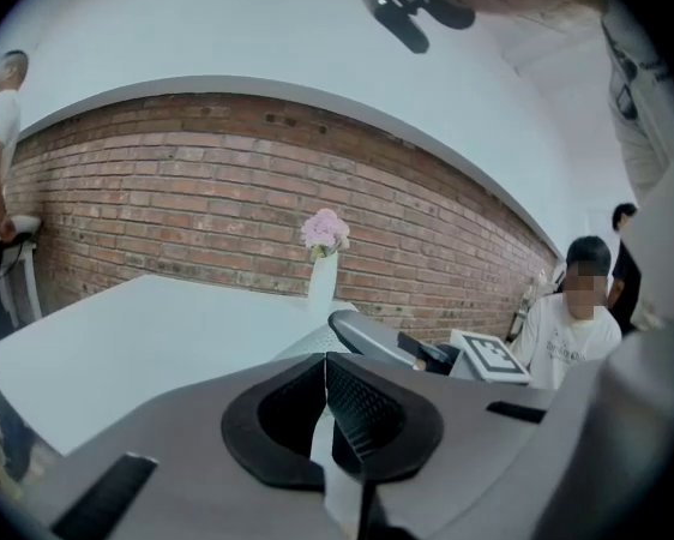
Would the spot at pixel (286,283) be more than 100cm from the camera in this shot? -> No
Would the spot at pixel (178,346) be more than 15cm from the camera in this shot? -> Yes
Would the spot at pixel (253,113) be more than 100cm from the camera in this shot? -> No
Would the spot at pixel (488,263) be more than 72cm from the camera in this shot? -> Yes
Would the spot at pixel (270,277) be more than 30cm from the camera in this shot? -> Yes
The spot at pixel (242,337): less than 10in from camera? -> No
